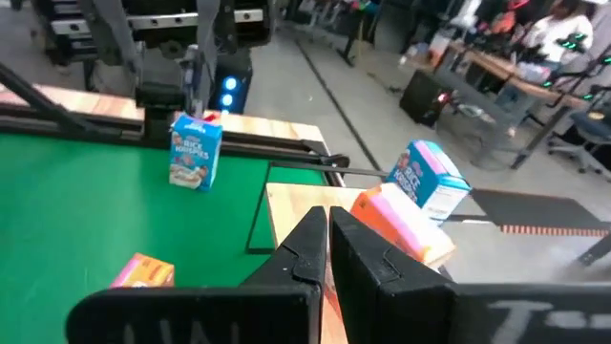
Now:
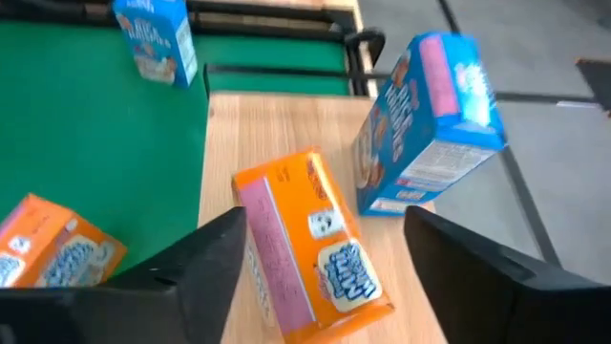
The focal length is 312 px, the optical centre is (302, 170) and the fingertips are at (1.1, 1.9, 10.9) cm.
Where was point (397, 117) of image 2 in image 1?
[407, 184]
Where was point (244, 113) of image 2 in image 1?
[292, 194]
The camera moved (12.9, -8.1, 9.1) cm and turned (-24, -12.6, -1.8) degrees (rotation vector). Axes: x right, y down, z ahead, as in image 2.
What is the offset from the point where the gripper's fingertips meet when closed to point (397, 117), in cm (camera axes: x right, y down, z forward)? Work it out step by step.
Match in image 1: (407, 184)
Lens distortion: small
Without the rotation = (407, 184) rotated by (24, 12.6, 1.8) degrees = (505, 46)
Shift in x = 505 - 397 = 108 px
Pixels from centre = 505 - 302 = 203 px
Depth = (focal length · move right - pixels from centre · move ahead) / shift = (312 · 12.9 - 203 · 9.1) / 108 = (4024.8 - 1847.3) / 108 = 2177.5 / 108 = 20.2 cm
Right of the camera = (x - centre x) · depth / focal length = (397 - 302) · 20.2 / 312 = 6.2 cm
Down from the camera = (y - centre y) · depth / focal length = (117 - 170) · 20.2 / 312 = -3.4 cm
From the fingertips = (right, down, depth) - fingertips = (6.2, -3.4, 20.2) - (1.1, 1.9, 10.9) = (5.1, -5.3, 9.3) cm
Would the fingertips close on that exact spot? no
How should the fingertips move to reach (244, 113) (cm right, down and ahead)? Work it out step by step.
Match in image 1: (292, 194)
Lens distortion: small
Without the rotation = (292, 194) rotated by (24, 12.6, 1.8) degrees = (365, 58)
Shift in x = 365 - 244 = 121 px
Pixels from centre = 365 - 302 = 63 px
Depth = (focal length · move right - pixels from centre · move ahead) / shift = (312 · 12.9 - 63 · 9.1) / 121 = (4024.8 - 573.3) / 121 = 3451.5 / 121 = 28.5 cm
Right of the camera = (x - centre x) · depth / focal length = (244 - 302) · 28.5 / 312 = -5.3 cm
Down from the camera = (y - centre y) · depth / focal length = (113 - 170) · 28.5 / 312 = -5.2 cm
From the fingertips = (right, down, depth) - fingertips = (-5.3, -5.2, 28.5) - (1.1, 1.9, 10.9) = (-6.4, -7.1, 17.6) cm
Would the fingertips close on that exact spot? no
